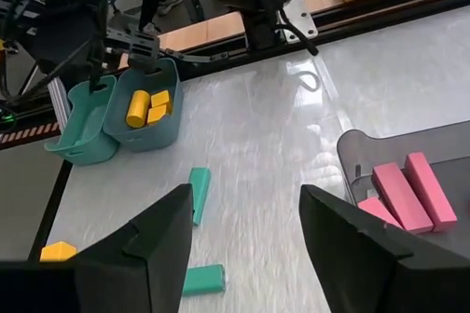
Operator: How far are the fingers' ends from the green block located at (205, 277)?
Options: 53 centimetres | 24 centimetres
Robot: 24 centimetres
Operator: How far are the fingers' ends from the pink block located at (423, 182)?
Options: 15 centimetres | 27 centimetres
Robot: 27 centimetres
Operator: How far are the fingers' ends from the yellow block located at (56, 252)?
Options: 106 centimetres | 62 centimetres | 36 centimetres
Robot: 36 centimetres
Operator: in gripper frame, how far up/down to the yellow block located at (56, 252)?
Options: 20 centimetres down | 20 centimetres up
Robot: 20 centimetres down
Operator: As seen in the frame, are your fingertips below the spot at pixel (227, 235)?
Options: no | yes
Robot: no
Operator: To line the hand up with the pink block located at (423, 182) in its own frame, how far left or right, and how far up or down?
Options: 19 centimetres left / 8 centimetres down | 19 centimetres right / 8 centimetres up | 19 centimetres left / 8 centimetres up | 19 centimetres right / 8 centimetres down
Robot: 19 centimetres right / 8 centimetres down
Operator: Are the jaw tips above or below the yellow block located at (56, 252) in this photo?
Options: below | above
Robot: above
